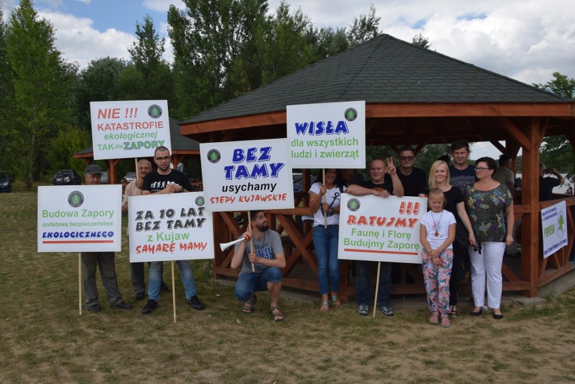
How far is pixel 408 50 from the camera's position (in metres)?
7.12

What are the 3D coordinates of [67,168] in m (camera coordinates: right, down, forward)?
(-17.62, -1.88, 35.86)

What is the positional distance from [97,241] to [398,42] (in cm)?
560

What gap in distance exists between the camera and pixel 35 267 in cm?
841

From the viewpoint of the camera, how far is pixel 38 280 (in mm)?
7368

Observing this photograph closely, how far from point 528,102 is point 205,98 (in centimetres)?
2362

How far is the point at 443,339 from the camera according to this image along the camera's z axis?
176 inches

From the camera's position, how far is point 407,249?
16.9 feet

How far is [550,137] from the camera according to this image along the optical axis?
511 inches

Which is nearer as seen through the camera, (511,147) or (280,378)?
(280,378)

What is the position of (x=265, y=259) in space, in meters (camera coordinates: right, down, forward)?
(-0.24, 0.74, 4.98)

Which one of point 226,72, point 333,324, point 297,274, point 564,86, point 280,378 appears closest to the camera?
point 280,378

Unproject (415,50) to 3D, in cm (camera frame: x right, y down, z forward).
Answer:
(203, -225, 715)

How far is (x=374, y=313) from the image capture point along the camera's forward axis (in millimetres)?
5145

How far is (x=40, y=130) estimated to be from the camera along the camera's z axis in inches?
1382

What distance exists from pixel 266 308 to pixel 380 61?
3943 mm

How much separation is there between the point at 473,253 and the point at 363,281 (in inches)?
50.3

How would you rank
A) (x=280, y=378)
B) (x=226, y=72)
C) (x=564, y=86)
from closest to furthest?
1. (x=280, y=378)
2. (x=564, y=86)
3. (x=226, y=72)

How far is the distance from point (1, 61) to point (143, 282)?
39.9 m

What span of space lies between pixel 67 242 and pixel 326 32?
114 ft

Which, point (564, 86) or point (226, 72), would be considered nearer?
point (564, 86)

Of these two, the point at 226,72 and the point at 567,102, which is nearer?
the point at 567,102

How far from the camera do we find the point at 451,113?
531 cm
